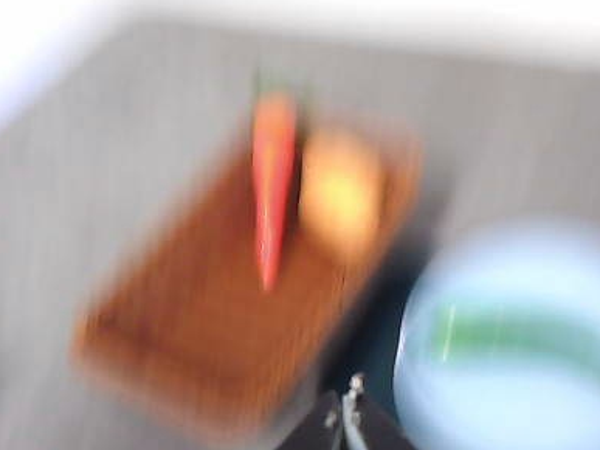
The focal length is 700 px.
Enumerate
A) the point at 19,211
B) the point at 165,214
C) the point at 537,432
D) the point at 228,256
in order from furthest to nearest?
the point at 19,211 > the point at 165,214 > the point at 228,256 > the point at 537,432

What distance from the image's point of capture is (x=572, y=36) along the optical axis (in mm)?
751

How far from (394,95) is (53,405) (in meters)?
0.452

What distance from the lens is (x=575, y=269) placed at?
0.546 m

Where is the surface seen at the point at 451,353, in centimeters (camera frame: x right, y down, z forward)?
(11.6, 9.8, 52.4)

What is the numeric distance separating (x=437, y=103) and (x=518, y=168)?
0.129 m

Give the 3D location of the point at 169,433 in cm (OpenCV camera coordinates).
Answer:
(-10.1, 16.2, 54.1)

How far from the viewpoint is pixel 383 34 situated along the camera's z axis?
83.4cm

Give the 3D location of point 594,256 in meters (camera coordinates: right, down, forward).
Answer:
(0.236, 0.025, 0.549)

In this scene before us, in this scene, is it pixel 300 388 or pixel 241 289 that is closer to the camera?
pixel 300 388

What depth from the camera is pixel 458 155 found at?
2.201 ft

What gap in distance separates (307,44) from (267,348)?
1.419 ft

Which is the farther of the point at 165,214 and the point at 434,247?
the point at 165,214

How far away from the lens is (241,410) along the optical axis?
18.85 inches

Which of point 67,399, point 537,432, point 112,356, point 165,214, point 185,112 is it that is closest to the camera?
point 537,432

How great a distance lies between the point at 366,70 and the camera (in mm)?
797

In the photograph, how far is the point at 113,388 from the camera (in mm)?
584

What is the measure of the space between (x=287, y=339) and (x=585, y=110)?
1.196 ft

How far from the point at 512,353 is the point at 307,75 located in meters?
0.432

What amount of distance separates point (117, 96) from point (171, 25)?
148 mm

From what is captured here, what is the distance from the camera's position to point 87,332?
0.558 m

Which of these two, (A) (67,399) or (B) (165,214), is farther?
(B) (165,214)

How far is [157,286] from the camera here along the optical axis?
0.610 meters
